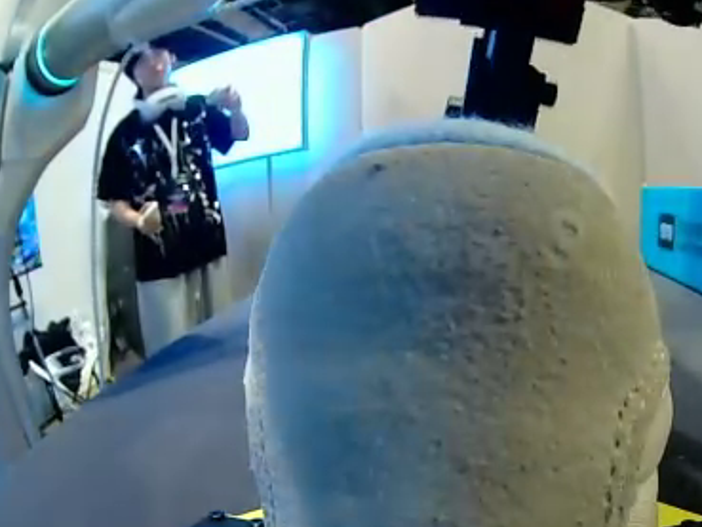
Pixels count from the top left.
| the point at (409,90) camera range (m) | 1.8 |
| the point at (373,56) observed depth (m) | 1.9 |
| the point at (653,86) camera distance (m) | 1.4 |
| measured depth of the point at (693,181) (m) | 1.3 |
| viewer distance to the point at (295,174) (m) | 2.0 |
